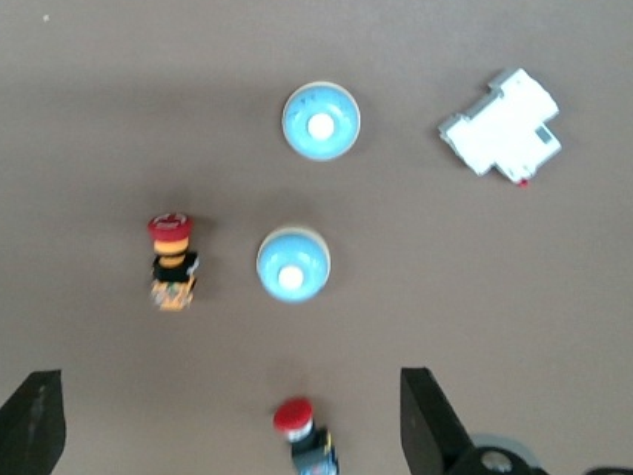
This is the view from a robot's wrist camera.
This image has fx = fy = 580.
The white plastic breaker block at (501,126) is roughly 80 mm across.
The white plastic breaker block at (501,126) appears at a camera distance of 435 mm.
